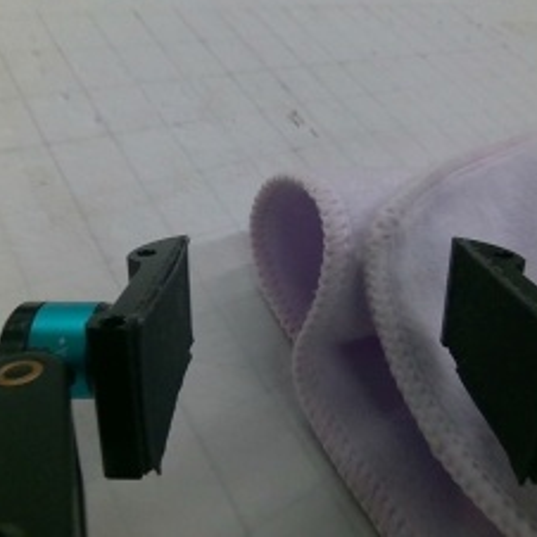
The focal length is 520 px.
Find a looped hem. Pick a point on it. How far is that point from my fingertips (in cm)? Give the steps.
Where the fingertips would meet: pixel (312, 286), depth ≈ 11.4 cm
Looped hem: pixel (300, 262), depth ≈ 12.9 cm
Ahead = object depth - fingertip depth = 12.9 - 11.4 = 1.5 cm
Right of the fingertips ≈ -0.2 cm
Down from the fingertips ≈ -0.5 cm
Distance = sqrt(ahead^2 + right^2 + down^2) = sqrt(1.5^2 + (-0.2)^2 + (-0.5)^2) = 1.6 cm
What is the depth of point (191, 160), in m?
0.168
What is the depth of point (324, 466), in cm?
10.7
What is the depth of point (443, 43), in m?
0.288
